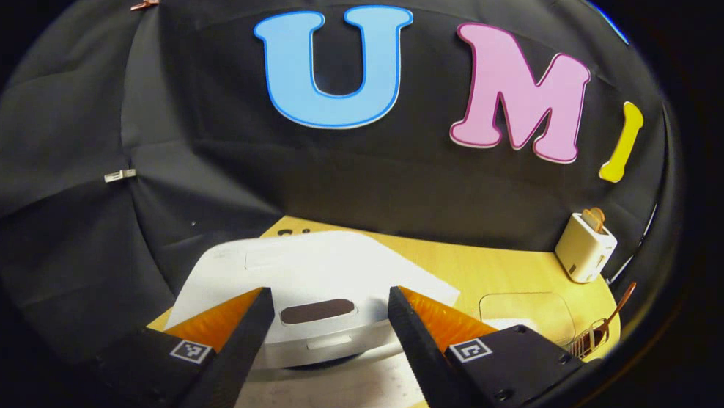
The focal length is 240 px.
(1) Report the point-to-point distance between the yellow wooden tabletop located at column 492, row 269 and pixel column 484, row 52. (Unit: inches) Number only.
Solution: 22.9
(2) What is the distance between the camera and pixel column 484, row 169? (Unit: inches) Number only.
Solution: 18.6
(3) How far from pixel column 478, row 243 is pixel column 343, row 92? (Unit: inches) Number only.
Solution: 22.7
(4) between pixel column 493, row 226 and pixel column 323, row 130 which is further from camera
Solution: pixel column 493, row 226
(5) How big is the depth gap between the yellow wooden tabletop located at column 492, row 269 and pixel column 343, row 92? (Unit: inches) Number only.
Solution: 4.9
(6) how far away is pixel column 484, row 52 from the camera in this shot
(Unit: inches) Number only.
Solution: 12.5
